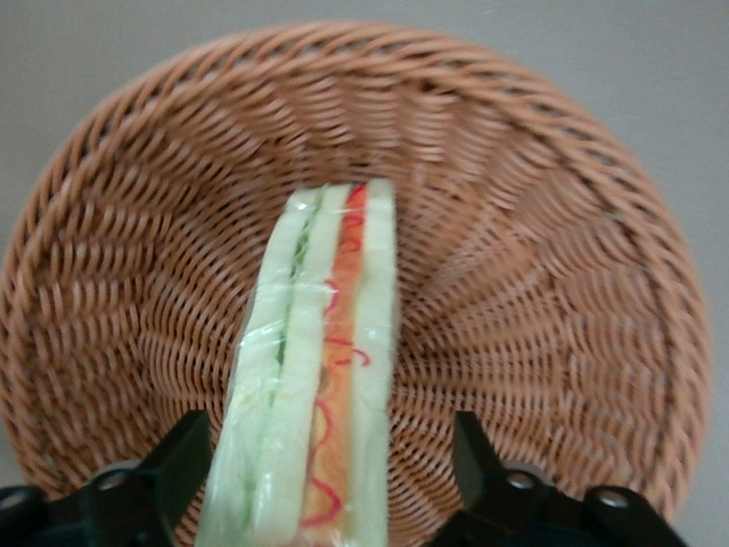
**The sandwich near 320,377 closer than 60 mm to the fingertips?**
yep

